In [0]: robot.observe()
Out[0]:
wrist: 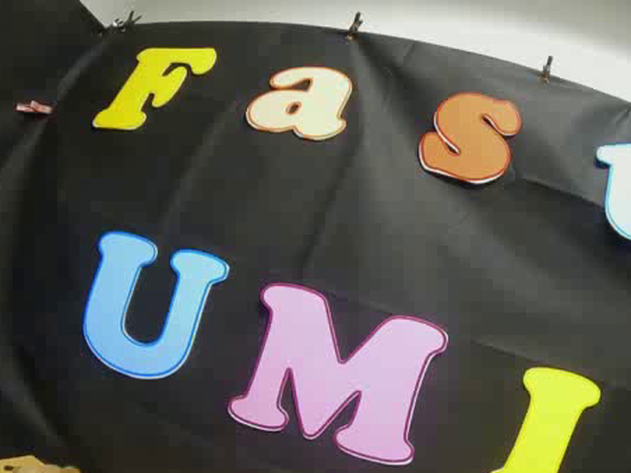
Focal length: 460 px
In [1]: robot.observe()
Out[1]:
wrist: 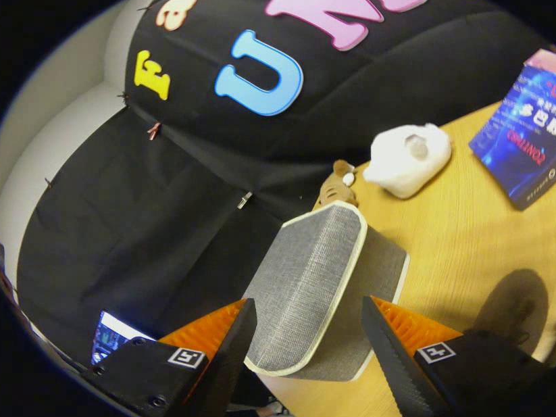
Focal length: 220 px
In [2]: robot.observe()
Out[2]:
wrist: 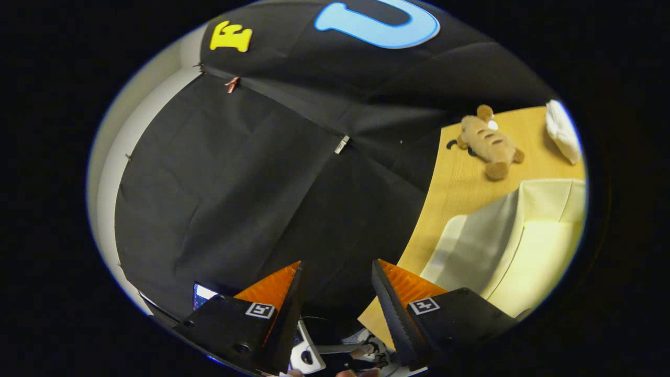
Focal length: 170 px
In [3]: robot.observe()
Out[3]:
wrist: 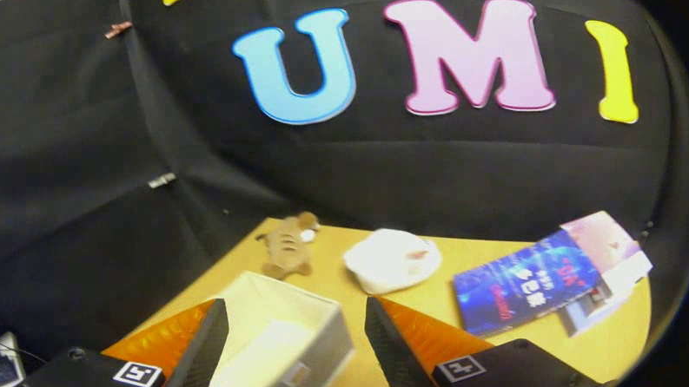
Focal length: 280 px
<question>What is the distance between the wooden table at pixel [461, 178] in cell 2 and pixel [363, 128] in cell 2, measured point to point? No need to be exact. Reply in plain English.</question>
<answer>The actual distance between the wooden table at pixel [461, 178] in cell 2 and pixel [363, 128] in cell 2 is close to 0.51 m.</answer>
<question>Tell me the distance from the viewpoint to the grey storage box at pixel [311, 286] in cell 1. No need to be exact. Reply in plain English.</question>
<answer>The camera sees the grey storage box at pixel [311, 286] in cell 1 at a depth of 0.24 m.</answer>
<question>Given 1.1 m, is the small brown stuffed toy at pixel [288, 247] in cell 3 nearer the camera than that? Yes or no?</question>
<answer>Yes</answer>
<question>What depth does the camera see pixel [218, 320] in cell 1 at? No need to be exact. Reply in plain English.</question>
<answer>The camera is separated from pixel [218, 320] in cell 1 by 0.11 m.</answer>
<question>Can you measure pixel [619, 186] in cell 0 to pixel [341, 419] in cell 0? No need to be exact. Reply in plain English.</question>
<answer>Taking depth into account, pixel [619, 186] in cell 0 and pixel [341, 419] in cell 0 are 0.80 m apart.</answer>
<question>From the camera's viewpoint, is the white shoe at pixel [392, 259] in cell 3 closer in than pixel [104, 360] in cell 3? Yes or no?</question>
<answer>No</answer>
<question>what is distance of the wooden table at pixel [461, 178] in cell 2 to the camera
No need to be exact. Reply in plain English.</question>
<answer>Looking through the camera, the wooden table at pixel [461, 178] in cell 2 is about 0.41 m away.</answer>
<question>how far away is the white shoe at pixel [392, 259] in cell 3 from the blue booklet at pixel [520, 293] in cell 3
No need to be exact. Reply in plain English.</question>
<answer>The Euclidean distance from the blue booklet at pixel [520, 293] in cell 3 to the white shoe at pixel [392, 259] in cell 3 measures 0.26 m.</answer>
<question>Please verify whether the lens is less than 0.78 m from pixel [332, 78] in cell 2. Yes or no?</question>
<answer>Yes</answer>
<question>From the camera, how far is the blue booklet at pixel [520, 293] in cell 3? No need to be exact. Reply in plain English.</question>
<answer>In camera coordinates, the blue booklet at pixel [520, 293] in cell 3 has a depth of 0.40 m.</answer>
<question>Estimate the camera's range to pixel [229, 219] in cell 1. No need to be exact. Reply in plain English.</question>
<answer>Measured from the camera, pixel [229, 219] in cell 1 is 1.14 m away.</answer>
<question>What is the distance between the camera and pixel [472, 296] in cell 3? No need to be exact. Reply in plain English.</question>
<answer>Pixel [472, 296] in cell 3 is at a depth of 0.46 m.</answer>
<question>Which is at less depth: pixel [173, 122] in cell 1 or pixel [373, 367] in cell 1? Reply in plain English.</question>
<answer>Between pixel [173, 122] in cell 1 and pixel [373, 367] in cell 1, the one closer to the camera is pixel [373, 367] in cell 1.</answer>
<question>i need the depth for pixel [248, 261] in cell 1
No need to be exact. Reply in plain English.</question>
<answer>The camera is separated from pixel [248, 261] in cell 1 by 1.09 m.</answer>
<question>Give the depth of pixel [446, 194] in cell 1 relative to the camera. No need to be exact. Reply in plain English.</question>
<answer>Along the camera's viewing axis, pixel [446, 194] in cell 1 is 0.32 m out.</answer>
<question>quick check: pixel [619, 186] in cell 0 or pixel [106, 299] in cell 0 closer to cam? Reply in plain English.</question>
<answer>Between pixel [619, 186] in cell 0 and pixel [106, 299] in cell 0, the one closer to the camera is pixel [619, 186] in cell 0.</answer>
